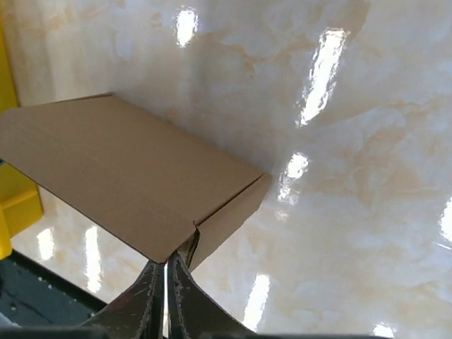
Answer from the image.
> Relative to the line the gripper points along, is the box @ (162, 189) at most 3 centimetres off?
yes
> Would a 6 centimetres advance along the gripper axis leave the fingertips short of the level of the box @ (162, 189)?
no
